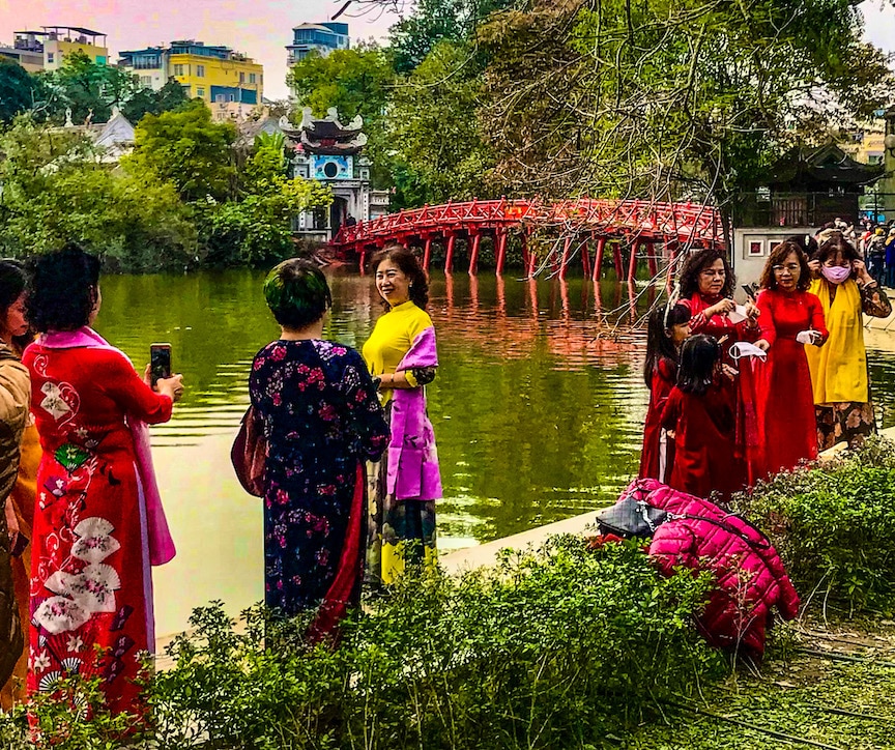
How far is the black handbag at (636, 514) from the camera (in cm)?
435.9
